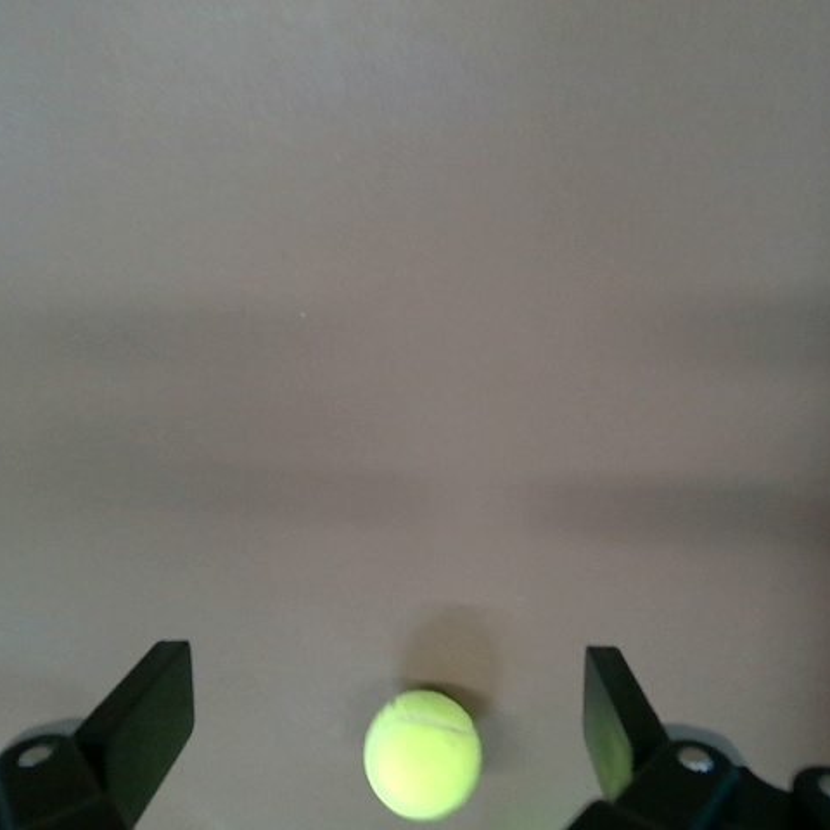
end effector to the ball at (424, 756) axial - 188mm
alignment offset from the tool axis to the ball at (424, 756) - right by 5mm; down by 151mm
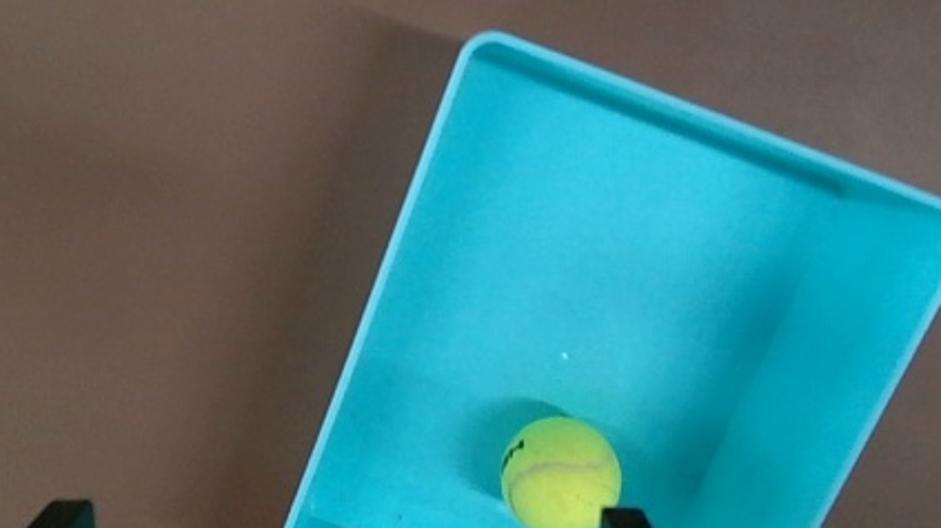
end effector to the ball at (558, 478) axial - 277mm
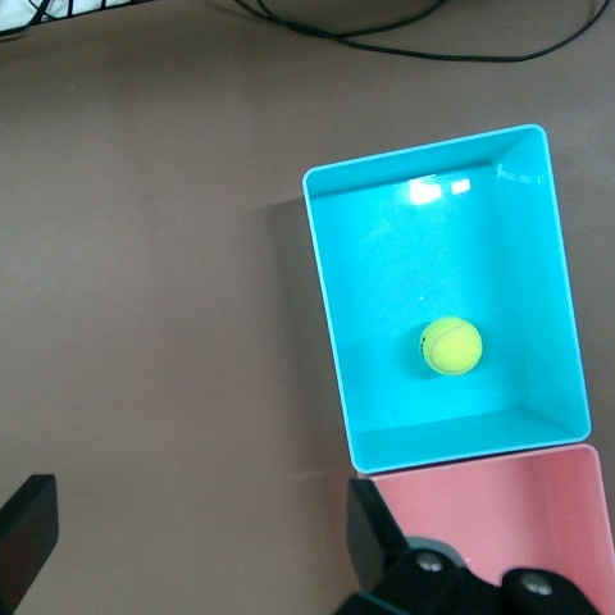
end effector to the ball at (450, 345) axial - 373mm
